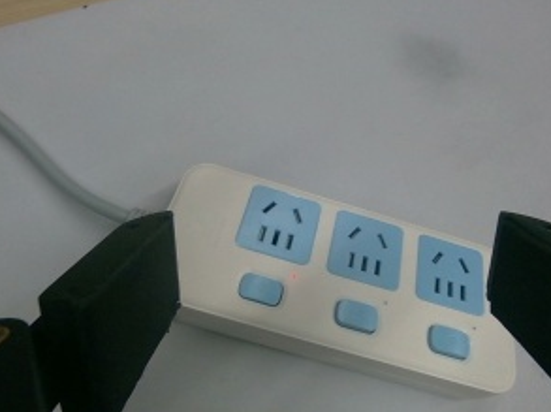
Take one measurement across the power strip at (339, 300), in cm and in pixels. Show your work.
Physical size ≈ 7.1 cm
Edges: (323, 360), (365, 211)
Size in the image = sqrt((365 - 323)^2 + (360 - 211)^2) = 155 px
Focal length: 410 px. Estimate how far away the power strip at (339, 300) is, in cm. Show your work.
Depth = focal length * physical size / size in the image = 410 * 7.1 / 155 = 18.8 cm
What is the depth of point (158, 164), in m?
0.225
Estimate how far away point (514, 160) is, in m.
0.282
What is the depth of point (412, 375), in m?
0.172
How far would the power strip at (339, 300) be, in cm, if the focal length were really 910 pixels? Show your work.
Depth = focal length * physical size / size in the image = 910 * 7.1 / 155 = 41.7 cm
